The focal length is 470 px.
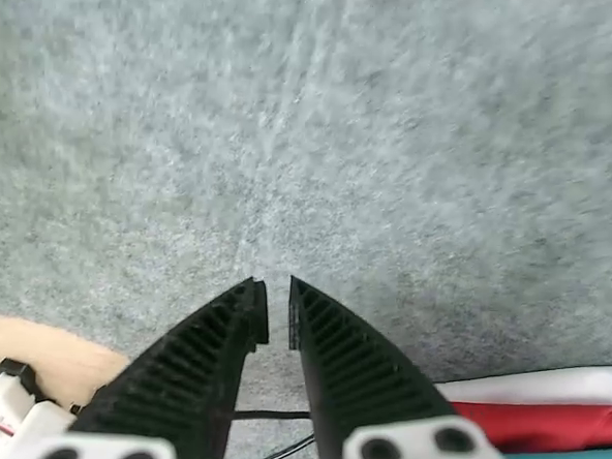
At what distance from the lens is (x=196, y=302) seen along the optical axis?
0.729 ft

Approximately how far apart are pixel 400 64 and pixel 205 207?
0.310ft

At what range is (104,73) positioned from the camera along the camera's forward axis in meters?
0.170

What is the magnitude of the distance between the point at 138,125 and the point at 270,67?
56mm

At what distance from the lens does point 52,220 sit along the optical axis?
0.205 m

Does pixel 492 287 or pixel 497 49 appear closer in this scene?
pixel 497 49

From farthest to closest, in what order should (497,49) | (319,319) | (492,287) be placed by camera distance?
(492,287) > (497,49) > (319,319)

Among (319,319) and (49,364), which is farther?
(49,364)

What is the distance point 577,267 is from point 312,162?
4.68 inches

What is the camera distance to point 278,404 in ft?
0.838

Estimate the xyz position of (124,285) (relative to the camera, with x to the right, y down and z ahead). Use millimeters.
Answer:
(-85, 26, 220)

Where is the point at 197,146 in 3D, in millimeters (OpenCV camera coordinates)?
(-42, -32, 182)

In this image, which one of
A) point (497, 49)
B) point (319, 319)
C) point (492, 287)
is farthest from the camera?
point (492, 287)

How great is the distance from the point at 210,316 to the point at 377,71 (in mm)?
102

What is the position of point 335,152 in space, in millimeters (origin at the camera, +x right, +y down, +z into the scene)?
(11, -29, 179)

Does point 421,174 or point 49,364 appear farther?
point 49,364

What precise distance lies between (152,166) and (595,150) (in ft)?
0.549

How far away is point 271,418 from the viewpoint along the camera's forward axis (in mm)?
262

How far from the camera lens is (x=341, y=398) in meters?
0.089

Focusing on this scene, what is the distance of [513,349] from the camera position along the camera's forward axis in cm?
22.3

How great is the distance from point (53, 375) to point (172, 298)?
0.097 metres

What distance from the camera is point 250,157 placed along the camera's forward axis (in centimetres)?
18.3

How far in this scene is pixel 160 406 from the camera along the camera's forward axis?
0.281 ft
